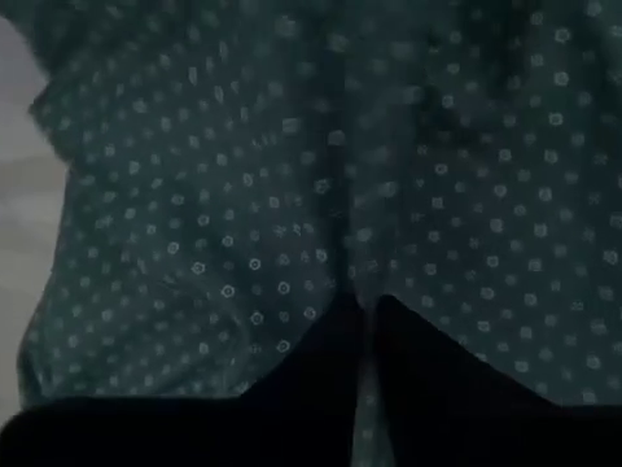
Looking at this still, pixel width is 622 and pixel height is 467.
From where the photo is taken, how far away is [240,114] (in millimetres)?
146

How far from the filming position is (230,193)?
0.150 metres

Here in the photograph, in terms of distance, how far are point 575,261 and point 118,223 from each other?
0.513ft

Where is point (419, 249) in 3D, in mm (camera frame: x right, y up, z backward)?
(36, -5, -137)

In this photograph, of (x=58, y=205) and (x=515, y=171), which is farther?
(x=58, y=205)

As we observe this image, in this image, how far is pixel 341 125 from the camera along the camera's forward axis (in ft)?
0.440

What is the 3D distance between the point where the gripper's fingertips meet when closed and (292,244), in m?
0.041

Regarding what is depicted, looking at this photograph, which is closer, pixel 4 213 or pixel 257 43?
pixel 257 43

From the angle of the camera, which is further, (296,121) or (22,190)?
(22,190)

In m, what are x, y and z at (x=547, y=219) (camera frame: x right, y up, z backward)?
(0.074, 0.004, -0.128)

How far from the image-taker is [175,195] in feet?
0.507

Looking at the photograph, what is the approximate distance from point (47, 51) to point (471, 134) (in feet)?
0.524

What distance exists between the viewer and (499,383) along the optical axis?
0.199 ft

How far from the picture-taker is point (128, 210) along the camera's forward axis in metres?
0.157

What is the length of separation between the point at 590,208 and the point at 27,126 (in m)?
0.229

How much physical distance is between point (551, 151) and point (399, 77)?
52mm

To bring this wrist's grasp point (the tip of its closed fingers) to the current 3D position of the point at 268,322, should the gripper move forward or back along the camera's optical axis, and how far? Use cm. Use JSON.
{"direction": "forward", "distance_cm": 3.4}

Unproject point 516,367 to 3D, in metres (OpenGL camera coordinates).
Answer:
(0.065, -0.042, -0.130)

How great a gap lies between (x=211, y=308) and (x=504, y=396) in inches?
4.38

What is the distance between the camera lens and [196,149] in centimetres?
15.4

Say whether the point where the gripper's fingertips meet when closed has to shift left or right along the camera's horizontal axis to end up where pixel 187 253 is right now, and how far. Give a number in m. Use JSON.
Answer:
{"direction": "left", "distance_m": 0.057}

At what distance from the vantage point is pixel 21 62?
19.2 cm

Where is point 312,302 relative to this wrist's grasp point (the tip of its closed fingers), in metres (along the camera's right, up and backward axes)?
(-0.013, -0.004, -0.031)

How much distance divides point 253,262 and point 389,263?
0.047 meters

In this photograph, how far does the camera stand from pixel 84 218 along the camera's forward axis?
0.535ft
